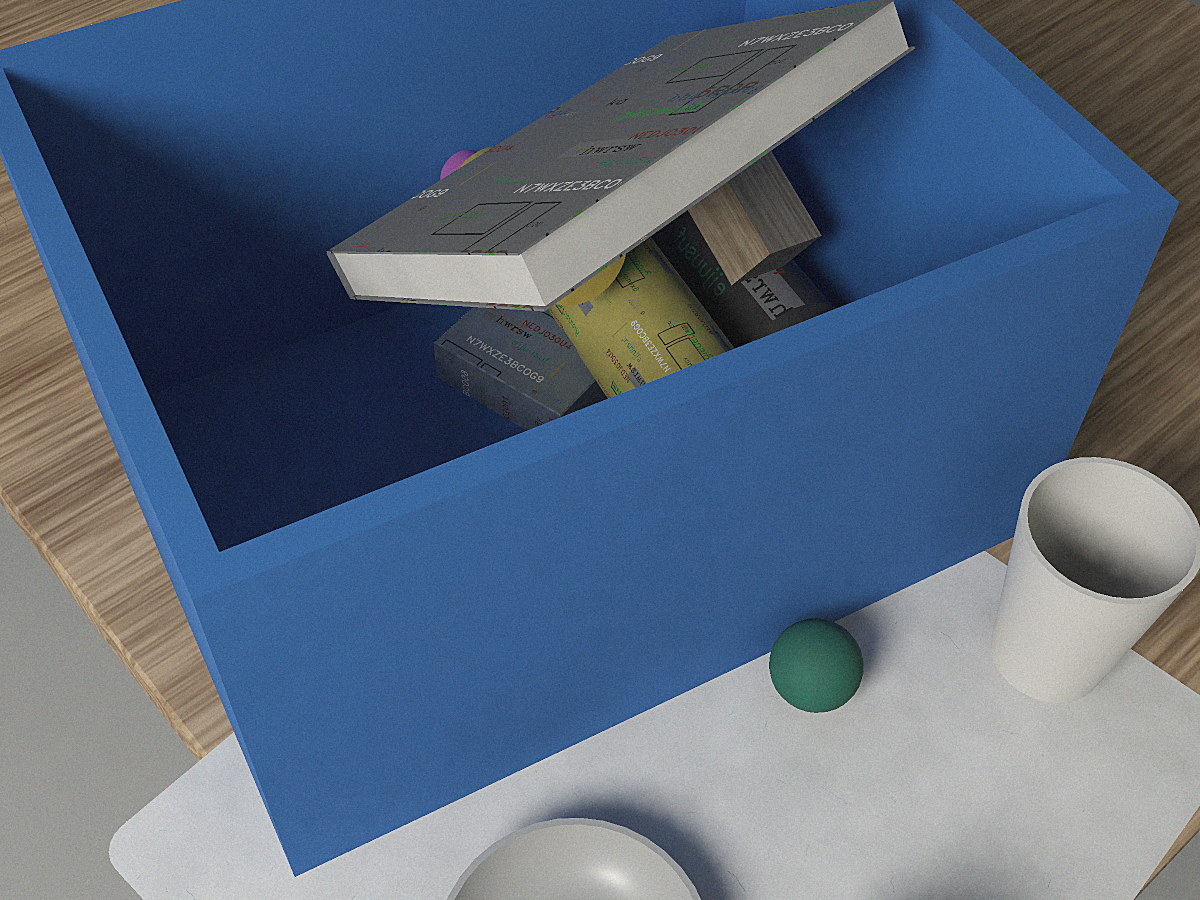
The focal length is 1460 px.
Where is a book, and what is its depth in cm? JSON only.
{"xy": [617, 161], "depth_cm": 56.5}
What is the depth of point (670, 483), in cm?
53.9
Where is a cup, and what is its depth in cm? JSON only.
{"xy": [1100, 551], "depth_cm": 67.4}
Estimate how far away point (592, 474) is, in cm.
50.9
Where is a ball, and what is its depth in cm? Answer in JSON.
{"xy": [816, 665], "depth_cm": 64.7}
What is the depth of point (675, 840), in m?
0.637
